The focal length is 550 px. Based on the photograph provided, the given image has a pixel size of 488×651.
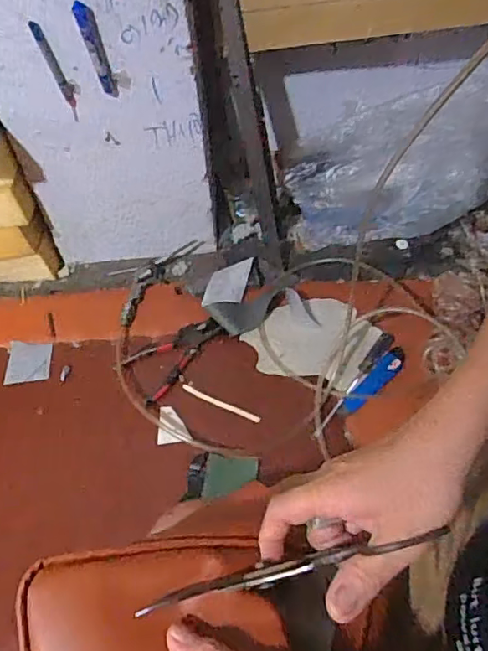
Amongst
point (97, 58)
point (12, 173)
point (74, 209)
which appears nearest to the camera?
point (97, 58)

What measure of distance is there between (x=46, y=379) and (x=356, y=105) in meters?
0.77

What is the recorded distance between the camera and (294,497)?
1.261ft

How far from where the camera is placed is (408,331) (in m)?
0.93

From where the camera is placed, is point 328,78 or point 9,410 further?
point 328,78

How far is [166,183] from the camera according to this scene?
96.7cm

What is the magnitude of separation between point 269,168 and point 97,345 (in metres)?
0.51

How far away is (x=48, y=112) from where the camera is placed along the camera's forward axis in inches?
32.95

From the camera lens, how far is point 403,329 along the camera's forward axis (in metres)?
0.94

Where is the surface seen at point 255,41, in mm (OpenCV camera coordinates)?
(19, -452, 853)

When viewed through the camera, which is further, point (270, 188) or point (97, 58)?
point (270, 188)

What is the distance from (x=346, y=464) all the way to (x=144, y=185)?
0.72m

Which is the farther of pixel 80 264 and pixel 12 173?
pixel 80 264

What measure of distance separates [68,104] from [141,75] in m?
0.12

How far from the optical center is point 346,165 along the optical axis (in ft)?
3.35

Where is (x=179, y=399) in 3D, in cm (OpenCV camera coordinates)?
(-10.6, 12.0, 91.1)

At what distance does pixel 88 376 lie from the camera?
96.9cm

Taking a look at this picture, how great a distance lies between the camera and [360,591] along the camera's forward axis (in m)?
0.34

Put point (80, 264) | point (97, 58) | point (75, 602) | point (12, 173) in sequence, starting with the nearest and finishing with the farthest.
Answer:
point (75, 602) < point (97, 58) < point (12, 173) < point (80, 264)

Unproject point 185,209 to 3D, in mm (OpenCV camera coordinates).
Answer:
(-110, -219, 1019)

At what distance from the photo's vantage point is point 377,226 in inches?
42.02

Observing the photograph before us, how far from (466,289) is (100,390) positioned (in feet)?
2.24

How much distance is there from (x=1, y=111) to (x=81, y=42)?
0.18 meters
